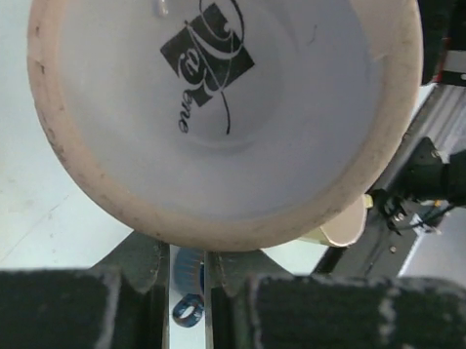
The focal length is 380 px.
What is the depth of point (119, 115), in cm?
9.3
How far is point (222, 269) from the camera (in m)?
0.08
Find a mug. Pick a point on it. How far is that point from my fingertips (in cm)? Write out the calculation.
Where the fingertips would meet: pixel (187, 198), depth ≈ 14.9 cm
Mug: pixel (226, 66), depth ≈ 9.4 cm
Forward = object depth - fingertip depth = 9.4 - 14.9 = -5.5 cm
Right of the fingertips ≈ 1.0 cm
Down from the fingertips ≈ -3.9 cm
Straight-line distance = √(forward² + right² + down²) = √((-5.5)² + 1.0² + (-3.9)²) = 6.8 cm
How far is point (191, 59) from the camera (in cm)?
9.5
